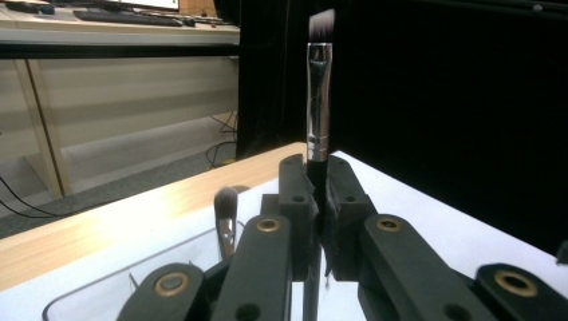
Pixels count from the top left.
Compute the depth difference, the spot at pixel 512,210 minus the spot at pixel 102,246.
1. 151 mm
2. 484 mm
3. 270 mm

2

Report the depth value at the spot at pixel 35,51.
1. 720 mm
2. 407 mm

1

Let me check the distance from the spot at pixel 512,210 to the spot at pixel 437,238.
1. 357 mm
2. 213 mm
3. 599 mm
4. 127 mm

3

